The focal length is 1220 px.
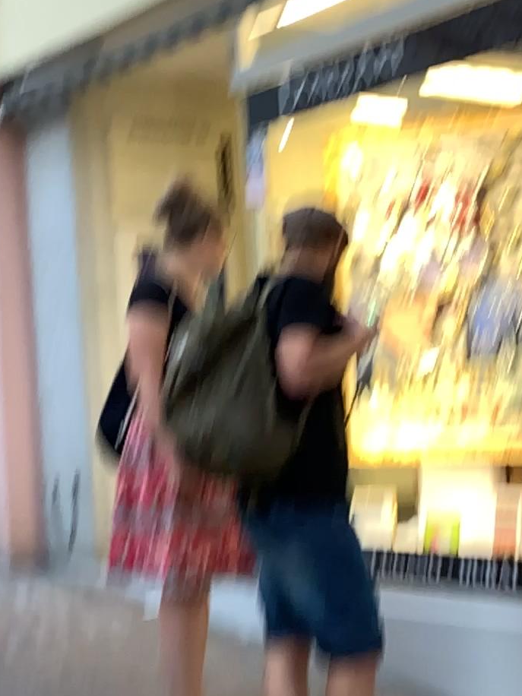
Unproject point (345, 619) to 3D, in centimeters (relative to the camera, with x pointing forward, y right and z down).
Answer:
(308, 21, 68)

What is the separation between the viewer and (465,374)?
480 centimetres

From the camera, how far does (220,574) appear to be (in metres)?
3.76

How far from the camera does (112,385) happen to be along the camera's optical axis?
12.2 feet

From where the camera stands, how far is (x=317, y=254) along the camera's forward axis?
310cm

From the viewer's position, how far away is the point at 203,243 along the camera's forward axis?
384 centimetres

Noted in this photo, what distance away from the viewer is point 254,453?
3075 mm

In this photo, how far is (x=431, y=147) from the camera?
190 inches

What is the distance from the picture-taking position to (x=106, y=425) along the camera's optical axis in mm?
3754

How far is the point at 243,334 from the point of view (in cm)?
308
